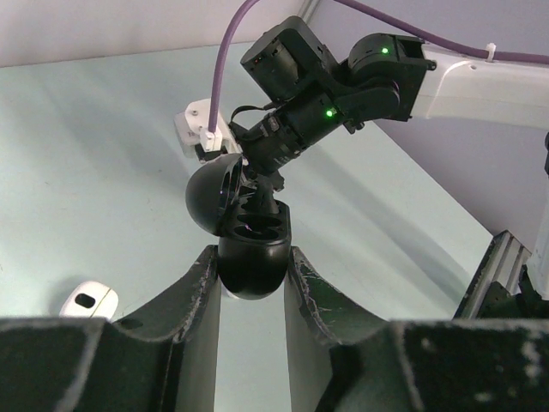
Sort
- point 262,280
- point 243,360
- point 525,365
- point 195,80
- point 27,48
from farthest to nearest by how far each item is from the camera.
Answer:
1. point 195,80
2. point 27,48
3. point 243,360
4. point 262,280
5. point 525,365

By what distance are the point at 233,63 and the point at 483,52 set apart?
1.794 feet

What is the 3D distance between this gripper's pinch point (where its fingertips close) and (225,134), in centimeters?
23.0

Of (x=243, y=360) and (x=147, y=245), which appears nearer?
(x=243, y=360)

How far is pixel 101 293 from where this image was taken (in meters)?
0.36

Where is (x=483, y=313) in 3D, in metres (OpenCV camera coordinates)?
(0.358, 0.185, 0.643)

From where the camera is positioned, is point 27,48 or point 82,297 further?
point 27,48

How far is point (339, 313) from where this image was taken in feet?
0.27

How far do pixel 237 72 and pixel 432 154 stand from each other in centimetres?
51.0

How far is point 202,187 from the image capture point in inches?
4.74

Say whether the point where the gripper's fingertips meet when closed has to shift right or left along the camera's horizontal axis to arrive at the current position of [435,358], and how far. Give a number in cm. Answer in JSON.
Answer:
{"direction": "right", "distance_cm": 2.1}

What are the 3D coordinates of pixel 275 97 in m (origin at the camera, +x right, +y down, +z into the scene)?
(0.001, -0.111, 0.380)

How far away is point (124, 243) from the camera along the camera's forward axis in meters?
0.43

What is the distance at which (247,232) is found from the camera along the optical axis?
0.12 metres

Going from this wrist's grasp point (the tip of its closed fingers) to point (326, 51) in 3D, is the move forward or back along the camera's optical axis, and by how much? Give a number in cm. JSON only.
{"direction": "forward", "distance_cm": 21.8}

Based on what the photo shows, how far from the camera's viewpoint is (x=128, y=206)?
0.46 meters

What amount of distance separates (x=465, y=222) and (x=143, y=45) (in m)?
0.76

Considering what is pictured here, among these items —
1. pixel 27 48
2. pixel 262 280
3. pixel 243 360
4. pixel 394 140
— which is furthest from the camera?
pixel 394 140

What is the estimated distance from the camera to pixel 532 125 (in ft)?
1.18

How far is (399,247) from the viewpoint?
66.6cm

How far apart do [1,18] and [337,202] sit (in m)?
0.56

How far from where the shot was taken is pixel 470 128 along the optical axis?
0.84 metres

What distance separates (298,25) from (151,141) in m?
0.30

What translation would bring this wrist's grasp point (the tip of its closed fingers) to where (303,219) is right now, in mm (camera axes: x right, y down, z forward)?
(53, 2, 448)

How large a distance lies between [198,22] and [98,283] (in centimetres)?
57.0

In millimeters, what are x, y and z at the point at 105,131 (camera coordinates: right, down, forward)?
(-243, -106, 518)

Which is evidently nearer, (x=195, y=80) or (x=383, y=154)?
(x=195, y=80)
